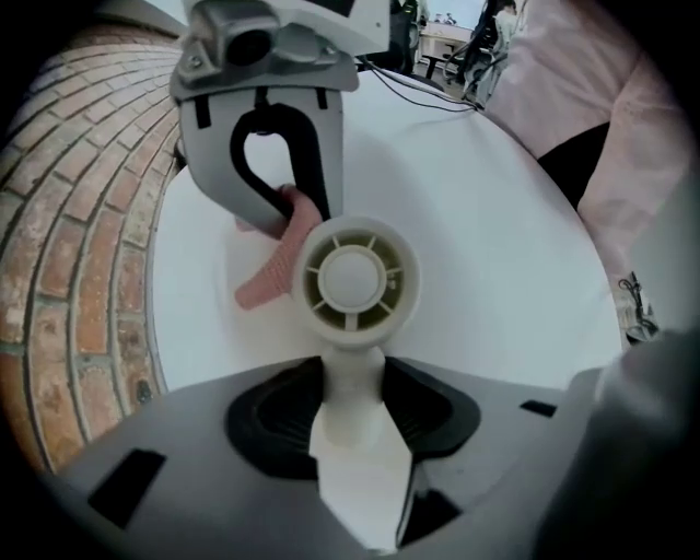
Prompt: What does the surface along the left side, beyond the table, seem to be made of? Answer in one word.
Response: Brick

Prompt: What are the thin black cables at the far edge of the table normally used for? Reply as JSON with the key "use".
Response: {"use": "carrying electrical power or data"}

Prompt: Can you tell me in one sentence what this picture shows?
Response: A gripper holds a white object with a round, spoked head over a white table, while another gripper across from it is at a pink, textured item and a person in pale pink clothing is at the right.

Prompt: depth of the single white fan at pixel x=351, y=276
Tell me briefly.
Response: 8.5 centimetres or so.

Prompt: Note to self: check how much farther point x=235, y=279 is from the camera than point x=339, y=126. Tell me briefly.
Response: Point x=235, y=279 sits 5.9 centimetres further back.

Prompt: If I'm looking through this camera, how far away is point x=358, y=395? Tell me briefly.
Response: 8.1 centimetres from the camera.

